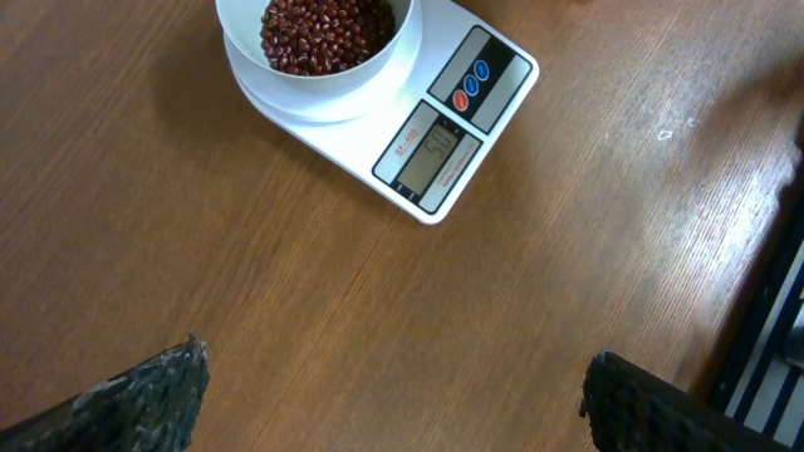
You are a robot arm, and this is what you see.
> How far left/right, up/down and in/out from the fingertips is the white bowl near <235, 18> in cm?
left 10.3 cm, then up 7.8 cm, then forward 21.1 cm
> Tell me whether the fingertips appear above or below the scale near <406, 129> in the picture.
below
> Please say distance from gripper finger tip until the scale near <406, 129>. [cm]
22.6 cm
